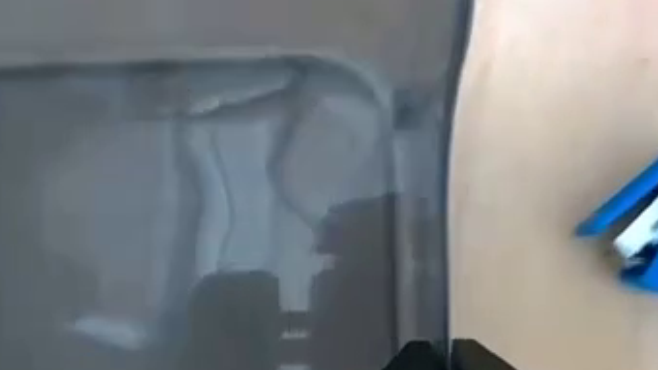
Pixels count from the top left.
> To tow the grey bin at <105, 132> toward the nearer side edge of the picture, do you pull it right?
no
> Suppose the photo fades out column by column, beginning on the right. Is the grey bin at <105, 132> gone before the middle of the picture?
no
